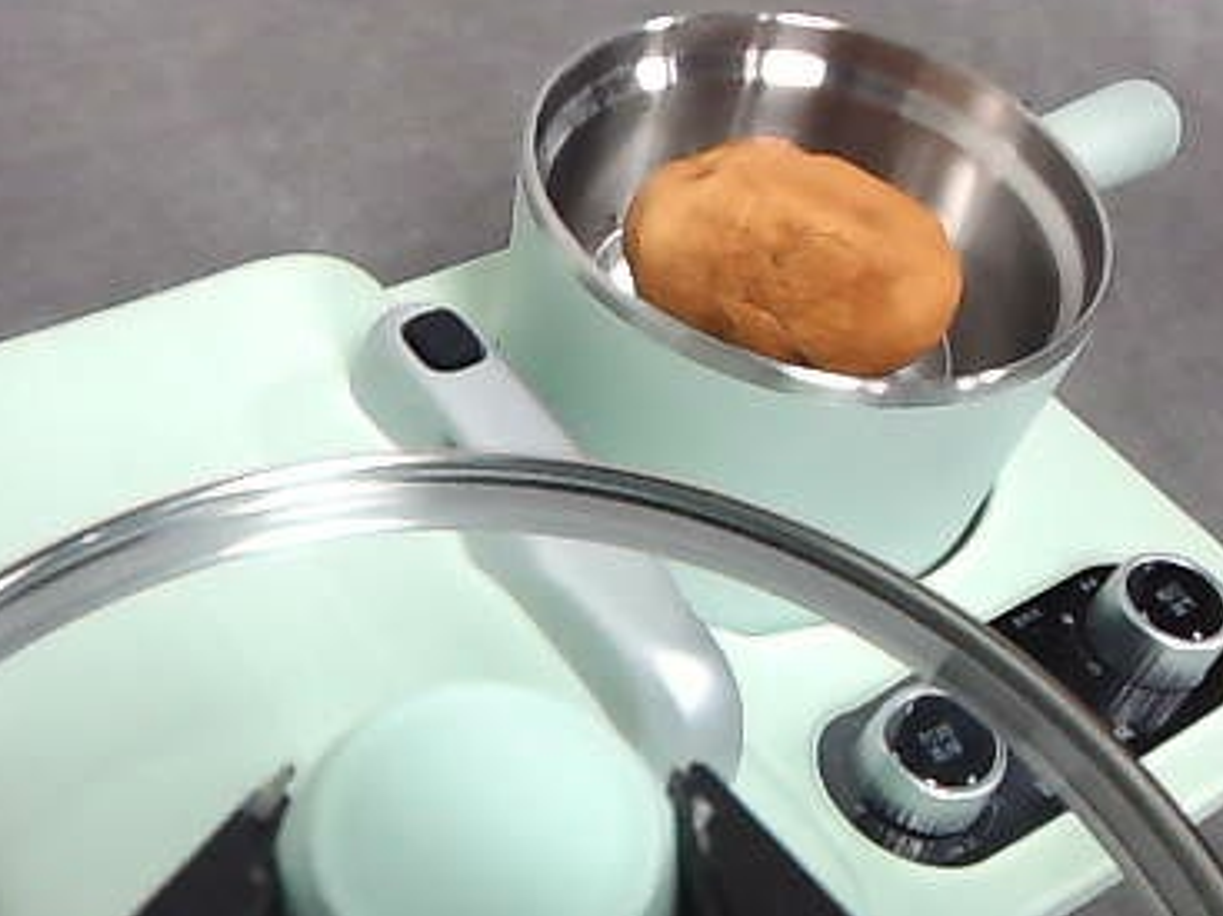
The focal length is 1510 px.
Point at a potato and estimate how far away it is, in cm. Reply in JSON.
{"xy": [791, 254], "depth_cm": 38.8}
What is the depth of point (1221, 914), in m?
0.149
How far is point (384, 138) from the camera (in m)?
0.622
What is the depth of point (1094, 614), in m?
0.410
